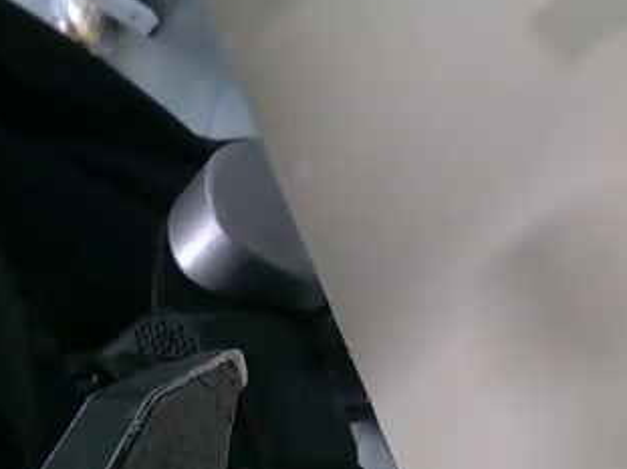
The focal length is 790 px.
### What is the Euclidean distance between the surface at (412, 369) and the surface at (585, 19)?
99 mm

### Is the surface at (293, 31) nearer than 200 mm to the camera or not? (yes/no)
no

### Could you work out the distance between the surface at (549, 51) and the surface at (378, 395)?
100 mm

### Straight-line distance, the surface at (531, 341) to the surface at (446, 264)?
33 mm

### How far is the surface at (446, 264) from me, looking through this camera?
200 mm

### Let me know the depth of the surface at (549, 51).
200 mm

### please estimate depth for the surface at (531, 341)
177 mm

